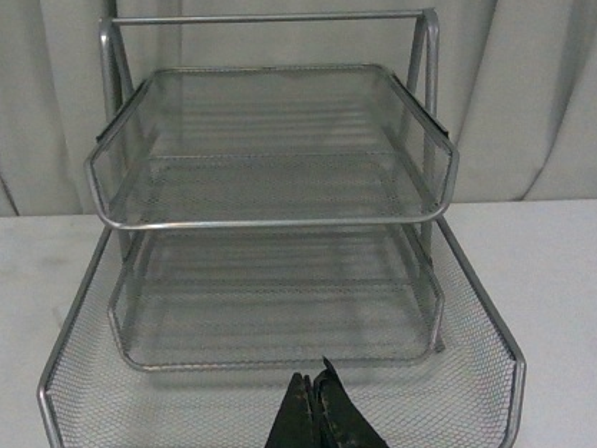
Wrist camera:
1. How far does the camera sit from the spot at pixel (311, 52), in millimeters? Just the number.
639
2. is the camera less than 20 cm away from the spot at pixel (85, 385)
No
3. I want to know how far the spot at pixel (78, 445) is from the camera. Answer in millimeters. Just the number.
283
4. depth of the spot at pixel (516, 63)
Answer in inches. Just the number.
26.2
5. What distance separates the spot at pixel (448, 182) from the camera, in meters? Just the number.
0.400
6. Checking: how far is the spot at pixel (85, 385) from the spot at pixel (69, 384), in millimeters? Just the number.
12
